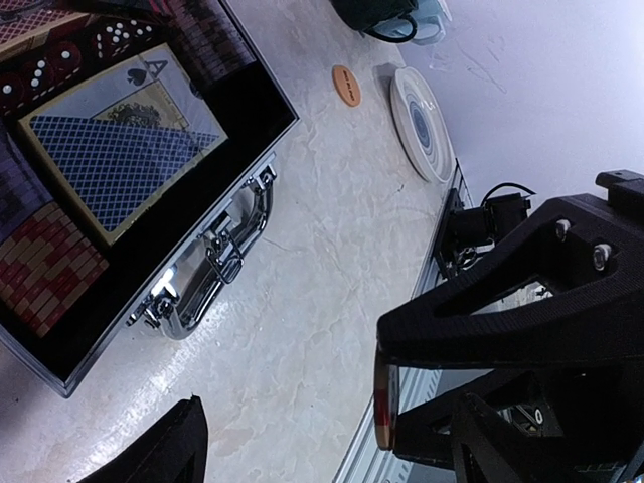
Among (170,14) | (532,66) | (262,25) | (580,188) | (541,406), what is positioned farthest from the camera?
(580,188)

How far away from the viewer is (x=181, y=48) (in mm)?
159

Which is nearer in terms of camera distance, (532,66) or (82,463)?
(82,463)

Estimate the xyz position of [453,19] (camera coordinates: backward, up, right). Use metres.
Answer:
(-0.527, 0.403, 0.236)

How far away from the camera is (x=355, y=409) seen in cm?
28.0

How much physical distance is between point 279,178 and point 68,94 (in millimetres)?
157

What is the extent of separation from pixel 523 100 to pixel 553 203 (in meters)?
0.61

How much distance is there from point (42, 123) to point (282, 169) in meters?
0.17

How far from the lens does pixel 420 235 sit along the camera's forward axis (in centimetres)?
45.3

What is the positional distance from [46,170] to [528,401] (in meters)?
0.20

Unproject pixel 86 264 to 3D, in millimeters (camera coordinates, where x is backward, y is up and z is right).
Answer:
(-99, -7, -78)

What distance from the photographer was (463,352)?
2.87 inches

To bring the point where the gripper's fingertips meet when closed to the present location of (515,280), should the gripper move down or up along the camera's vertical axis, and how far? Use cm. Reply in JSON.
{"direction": "up", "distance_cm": 4.0}

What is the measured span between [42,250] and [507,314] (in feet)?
0.42

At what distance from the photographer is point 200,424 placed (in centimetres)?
9.2

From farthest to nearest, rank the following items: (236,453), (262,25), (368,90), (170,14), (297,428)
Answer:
1. (368,90)
2. (262,25)
3. (297,428)
4. (236,453)
5. (170,14)

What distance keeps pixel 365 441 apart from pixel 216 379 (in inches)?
6.85

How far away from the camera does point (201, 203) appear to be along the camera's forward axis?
0.16 m

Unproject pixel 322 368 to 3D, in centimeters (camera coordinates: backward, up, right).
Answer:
(-25.4, -9.4, 0.0)

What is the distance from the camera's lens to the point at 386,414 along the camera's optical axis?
0.280ft

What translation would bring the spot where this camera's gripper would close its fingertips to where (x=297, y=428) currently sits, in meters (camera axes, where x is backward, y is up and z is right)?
(-0.128, -0.077, -0.019)

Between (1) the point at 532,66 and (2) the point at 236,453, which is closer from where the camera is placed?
(2) the point at 236,453

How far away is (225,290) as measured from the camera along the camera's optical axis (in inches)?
7.76

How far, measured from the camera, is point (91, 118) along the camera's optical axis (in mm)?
120

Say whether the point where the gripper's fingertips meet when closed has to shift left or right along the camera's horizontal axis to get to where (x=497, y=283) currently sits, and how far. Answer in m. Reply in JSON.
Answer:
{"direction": "right", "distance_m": 0.047}

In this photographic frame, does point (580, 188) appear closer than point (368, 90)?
No

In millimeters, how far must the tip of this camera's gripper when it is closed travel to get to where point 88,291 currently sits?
93
